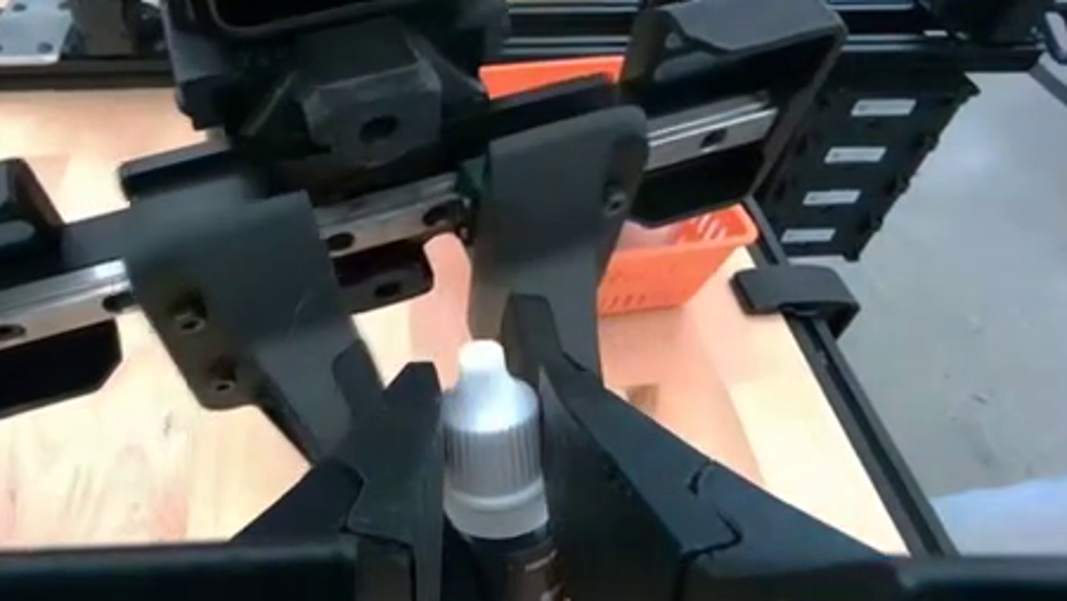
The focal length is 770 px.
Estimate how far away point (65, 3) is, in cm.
52.1
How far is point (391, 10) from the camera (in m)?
0.134
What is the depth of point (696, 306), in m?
0.383
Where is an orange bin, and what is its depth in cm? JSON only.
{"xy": [658, 273], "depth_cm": 34.8}
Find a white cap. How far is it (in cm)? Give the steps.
Position in the image: (490, 410)
Endpoints: (492, 341), (497, 537)
Apparent span = sqrt((497 - 492)^2 + (537 - 341)^2) = 196 px
Actual span: about 2.6 cm
Depth = focal length * actual span / apparent span = 770 * 2.6 / 196 = 10.2 cm
